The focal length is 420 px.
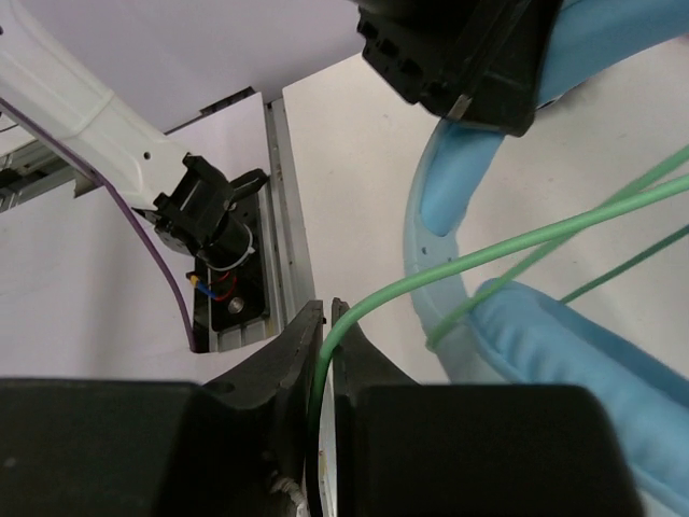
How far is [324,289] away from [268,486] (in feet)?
1.289

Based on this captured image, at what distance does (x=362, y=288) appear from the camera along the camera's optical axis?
438 millimetres

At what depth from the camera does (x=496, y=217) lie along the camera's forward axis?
0.421 meters

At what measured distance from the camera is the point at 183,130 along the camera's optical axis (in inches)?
27.45

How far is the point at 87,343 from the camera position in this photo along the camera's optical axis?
1.785 feet

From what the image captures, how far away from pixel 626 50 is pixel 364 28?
0.116m

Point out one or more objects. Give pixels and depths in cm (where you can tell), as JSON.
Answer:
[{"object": "thin pale-green cable", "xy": [483, 252]}, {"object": "padded cup", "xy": [560, 346]}, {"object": "headband", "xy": [425, 259], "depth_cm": 20.6}]

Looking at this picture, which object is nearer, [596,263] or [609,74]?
[596,263]

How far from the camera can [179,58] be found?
2.026 feet

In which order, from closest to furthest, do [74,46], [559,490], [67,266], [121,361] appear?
[559,490] < [121,361] < [74,46] < [67,266]

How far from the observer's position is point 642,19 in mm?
171

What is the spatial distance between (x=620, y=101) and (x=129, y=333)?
61.9cm

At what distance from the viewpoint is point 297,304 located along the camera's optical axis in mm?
462

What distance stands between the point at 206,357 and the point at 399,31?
1.303ft

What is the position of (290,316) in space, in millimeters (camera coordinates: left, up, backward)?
(60, -56, -460)

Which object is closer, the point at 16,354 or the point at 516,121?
the point at 516,121

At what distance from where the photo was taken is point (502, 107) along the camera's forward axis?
192 millimetres

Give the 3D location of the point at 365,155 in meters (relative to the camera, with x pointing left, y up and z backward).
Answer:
(-0.026, 0.136, -0.526)
